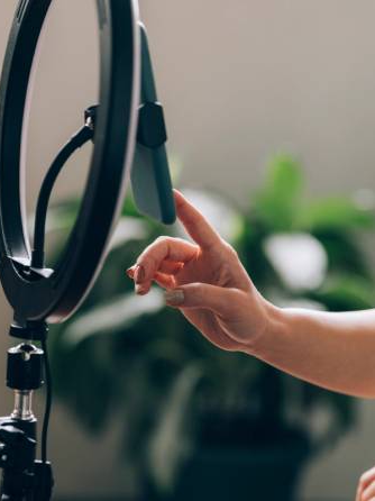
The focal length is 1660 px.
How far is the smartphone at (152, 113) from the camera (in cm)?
122.8
